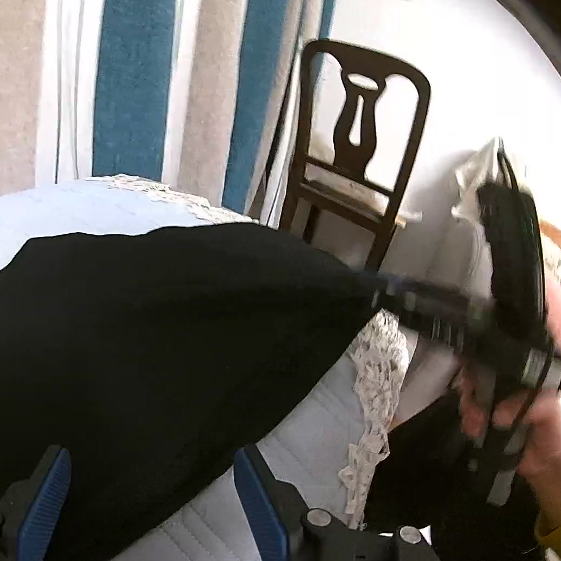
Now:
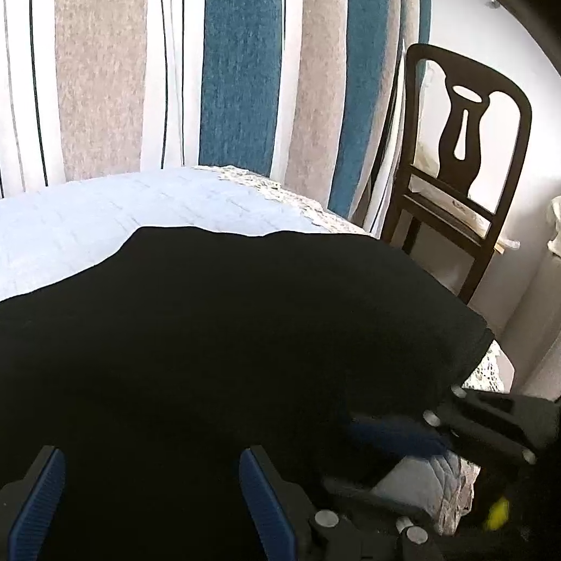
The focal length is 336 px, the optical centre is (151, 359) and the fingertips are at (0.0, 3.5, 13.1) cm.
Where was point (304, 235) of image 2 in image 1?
[185, 228]
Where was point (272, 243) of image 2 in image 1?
[154, 239]
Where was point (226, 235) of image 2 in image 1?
[109, 237]
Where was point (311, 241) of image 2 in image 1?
[192, 232]
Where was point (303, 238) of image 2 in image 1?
[185, 231]
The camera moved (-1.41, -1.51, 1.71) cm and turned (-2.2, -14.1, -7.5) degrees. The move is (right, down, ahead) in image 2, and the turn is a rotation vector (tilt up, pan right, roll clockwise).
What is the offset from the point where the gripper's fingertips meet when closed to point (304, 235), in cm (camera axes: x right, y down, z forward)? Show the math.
Match in image 1: (185, 228)
Lens distortion: too large to triangulate
Depth ~ 25.2 cm
Right of the camera ~ 13.0 cm
Down from the camera ~ -10.6 cm
From the fingertips = (right, down, depth) - fingertips = (13.0, -10.6, 25.2) - (0.0, 3.5, 13.1) = (13.0, -14.1, 12.1) cm
Between the fingers? no
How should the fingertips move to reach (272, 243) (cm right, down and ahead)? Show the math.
Match in image 1: (154, 239)
Lens distortion: too large to triangulate
Depth ~ 23.7 cm
Right of the camera ~ 9.4 cm
Down from the camera ~ -9.0 cm
From the fingertips = (right, down, depth) - fingertips = (9.4, -9.0, 23.7) - (0.0, 3.5, 13.1) = (9.4, -12.5, 10.6) cm
Between the fingers? no
